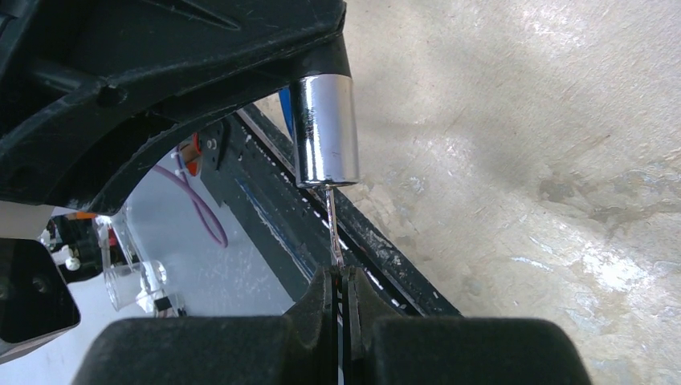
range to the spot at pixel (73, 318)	14 cm
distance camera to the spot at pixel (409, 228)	25 cm
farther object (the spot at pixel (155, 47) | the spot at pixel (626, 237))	the spot at pixel (626, 237)
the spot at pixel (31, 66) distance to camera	10 cm
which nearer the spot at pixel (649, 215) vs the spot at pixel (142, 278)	the spot at pixel (649, 215)
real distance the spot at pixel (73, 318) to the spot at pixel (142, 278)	66 cm
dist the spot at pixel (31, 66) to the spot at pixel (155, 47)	3 cm
